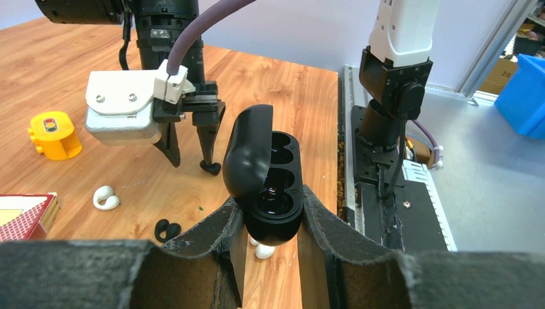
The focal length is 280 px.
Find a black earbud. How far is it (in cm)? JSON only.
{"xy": [165, 226], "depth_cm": 27.9}
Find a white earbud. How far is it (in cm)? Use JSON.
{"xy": [105, 191], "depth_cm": 29.3}
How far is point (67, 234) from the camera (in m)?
0.265
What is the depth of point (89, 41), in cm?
58.5
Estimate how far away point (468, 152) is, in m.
0.475
